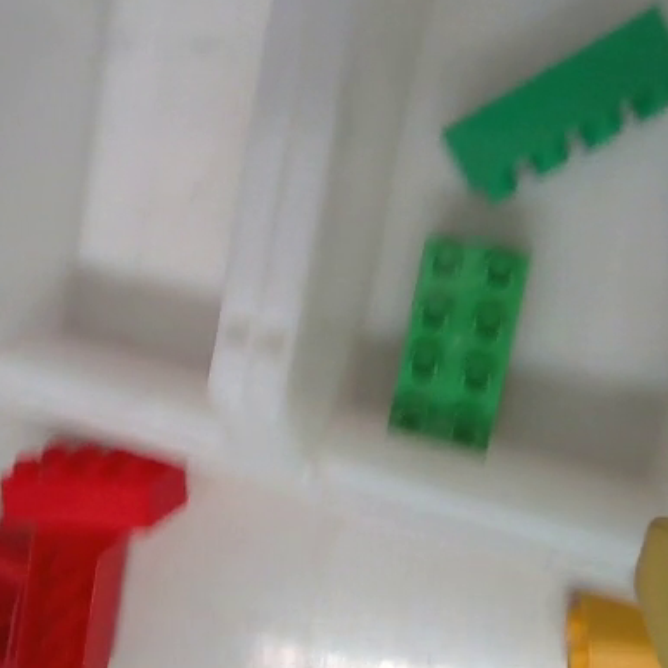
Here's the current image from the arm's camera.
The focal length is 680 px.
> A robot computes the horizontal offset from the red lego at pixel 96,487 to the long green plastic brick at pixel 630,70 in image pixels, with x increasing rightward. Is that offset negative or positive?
Positive
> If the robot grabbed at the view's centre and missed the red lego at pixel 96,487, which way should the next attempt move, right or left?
Left
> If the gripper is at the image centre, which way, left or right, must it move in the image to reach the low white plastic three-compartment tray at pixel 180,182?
Left
